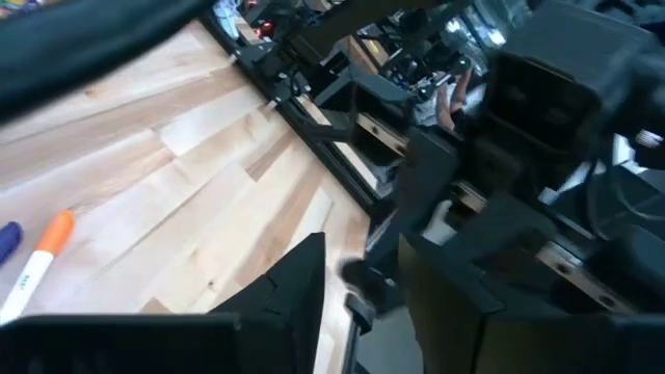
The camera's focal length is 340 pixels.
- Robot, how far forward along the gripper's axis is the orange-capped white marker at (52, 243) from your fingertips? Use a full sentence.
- Measured along the approach axis, the fingertips are short of the orange-capped white marker at (52, 243) by 11.5 centimetres.
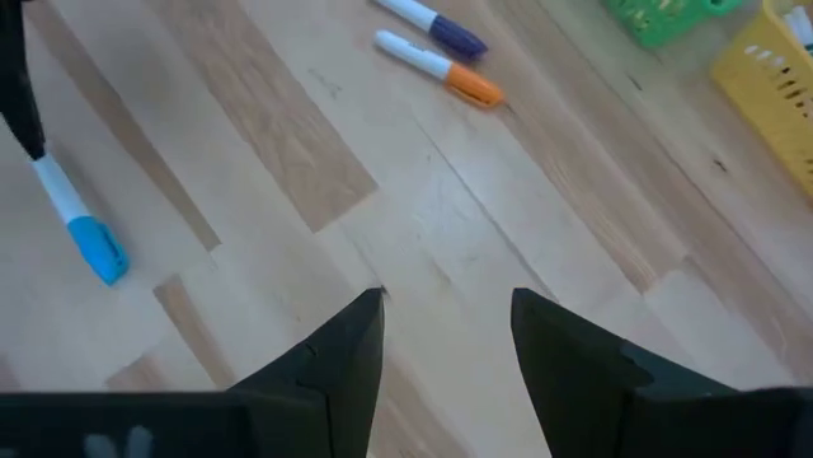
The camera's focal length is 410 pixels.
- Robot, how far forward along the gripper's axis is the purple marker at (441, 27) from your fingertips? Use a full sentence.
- Measured along the approach axis, the fingertips are short of the purple marker at (441, 27) by 18.7 centimetres.
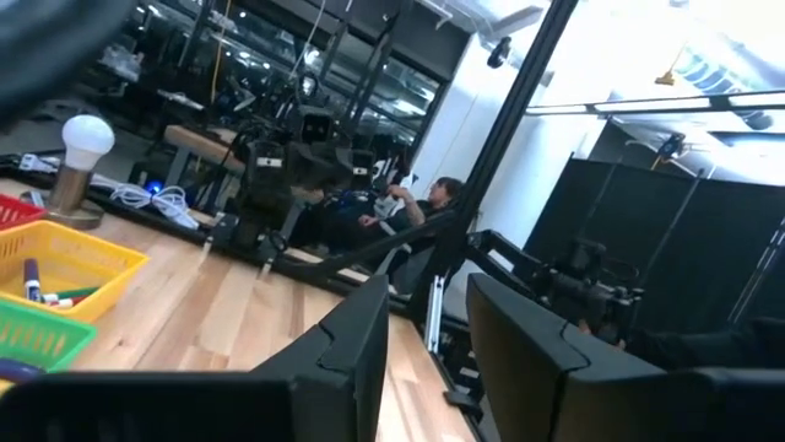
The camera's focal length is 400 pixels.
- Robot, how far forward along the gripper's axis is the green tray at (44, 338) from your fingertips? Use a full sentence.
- Measured along the approach axis, the fingertips are short of the green tray at (44, 338) by 15.1 centimetres.
